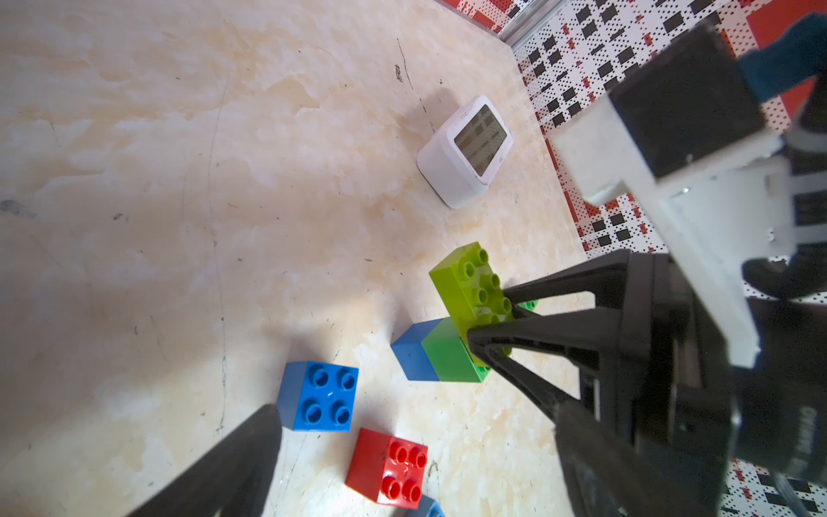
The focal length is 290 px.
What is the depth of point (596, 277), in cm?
14.7
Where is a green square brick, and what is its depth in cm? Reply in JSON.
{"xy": [450, 360], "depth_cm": 19.6}
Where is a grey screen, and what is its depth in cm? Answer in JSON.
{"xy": [464, 152], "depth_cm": 29.7}
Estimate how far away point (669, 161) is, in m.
0.086
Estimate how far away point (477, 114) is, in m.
0.336
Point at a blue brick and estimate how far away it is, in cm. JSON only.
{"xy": [410, 353], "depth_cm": 22.4}
